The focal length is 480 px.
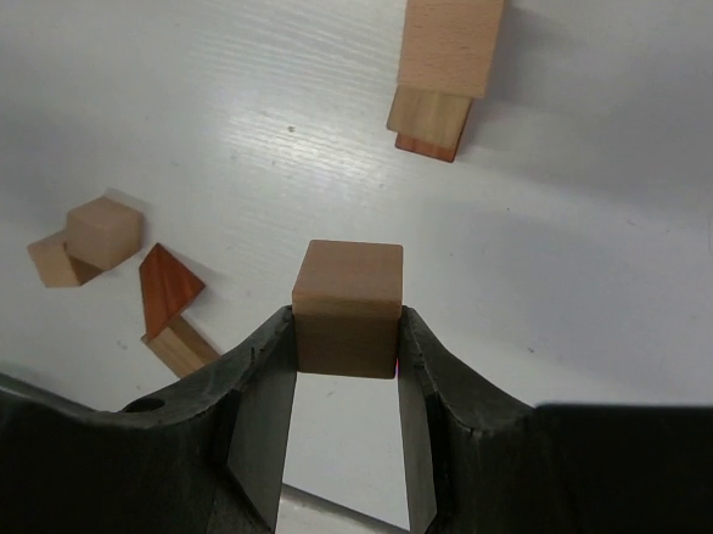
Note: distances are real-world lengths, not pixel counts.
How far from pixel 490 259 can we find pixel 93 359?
0.316 m

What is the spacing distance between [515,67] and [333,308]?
0.515 ft

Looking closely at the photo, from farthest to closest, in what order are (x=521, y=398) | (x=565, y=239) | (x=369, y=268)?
1. (x=521, y=398)
2. (x=565, y=239)
3. (x=369, y=268)

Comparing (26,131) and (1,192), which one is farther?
(1,192)

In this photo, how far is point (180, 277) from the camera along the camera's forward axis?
30.8 cm

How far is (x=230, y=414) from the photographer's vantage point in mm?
76

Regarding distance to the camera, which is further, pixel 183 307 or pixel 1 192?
pixel 1 192

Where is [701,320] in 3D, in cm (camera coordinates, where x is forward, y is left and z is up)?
(24.5, -18.1, -2.8)

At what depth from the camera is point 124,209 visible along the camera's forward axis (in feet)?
0.991

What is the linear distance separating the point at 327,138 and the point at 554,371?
18.8 centimetres

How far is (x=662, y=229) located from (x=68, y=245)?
33.4cm

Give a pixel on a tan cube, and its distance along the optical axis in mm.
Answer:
[348,296], 127 mm

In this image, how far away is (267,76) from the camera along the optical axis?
247mm

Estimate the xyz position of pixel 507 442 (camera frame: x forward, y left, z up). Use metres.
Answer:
(0.042, -0.013, -0.015)

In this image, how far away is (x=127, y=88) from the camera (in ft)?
0.887

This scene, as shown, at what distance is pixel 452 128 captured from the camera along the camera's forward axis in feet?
0.633

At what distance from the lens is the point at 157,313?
30.0 cm

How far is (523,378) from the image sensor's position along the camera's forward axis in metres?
0.288
